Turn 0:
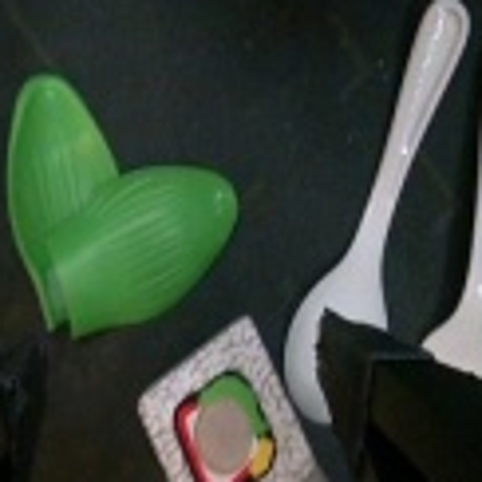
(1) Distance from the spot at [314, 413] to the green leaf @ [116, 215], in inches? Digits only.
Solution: 3.0
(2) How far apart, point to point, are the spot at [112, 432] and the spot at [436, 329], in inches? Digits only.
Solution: 4.2
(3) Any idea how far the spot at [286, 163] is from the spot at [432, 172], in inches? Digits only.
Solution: 1.8
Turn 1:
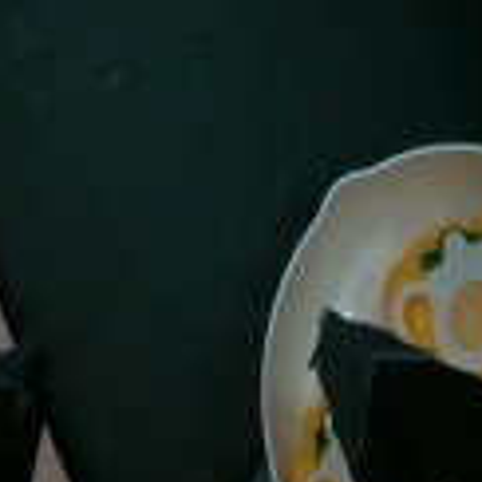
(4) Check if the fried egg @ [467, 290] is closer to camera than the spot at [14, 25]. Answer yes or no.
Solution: Yes
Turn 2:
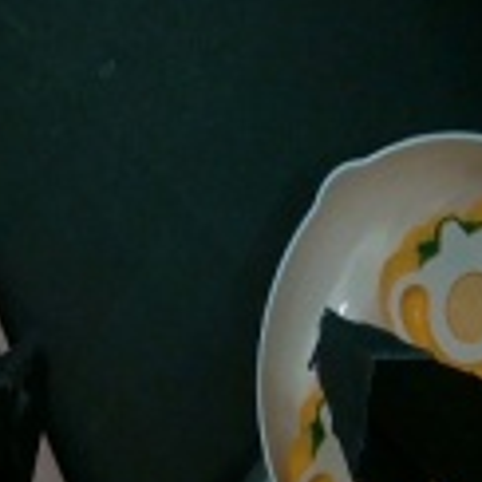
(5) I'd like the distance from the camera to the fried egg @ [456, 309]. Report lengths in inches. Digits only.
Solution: 7.9
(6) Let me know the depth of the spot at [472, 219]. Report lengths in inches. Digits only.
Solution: 8.1
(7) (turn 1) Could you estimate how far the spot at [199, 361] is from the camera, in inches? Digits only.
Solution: 8.9
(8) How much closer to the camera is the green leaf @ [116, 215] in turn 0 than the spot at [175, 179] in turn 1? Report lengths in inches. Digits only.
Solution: 1.9
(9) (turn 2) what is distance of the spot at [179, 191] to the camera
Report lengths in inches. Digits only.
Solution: 9.0
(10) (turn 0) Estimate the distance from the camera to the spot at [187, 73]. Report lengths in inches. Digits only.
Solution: 8.1
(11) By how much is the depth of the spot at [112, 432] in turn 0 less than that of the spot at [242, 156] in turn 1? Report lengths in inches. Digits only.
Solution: 1.5
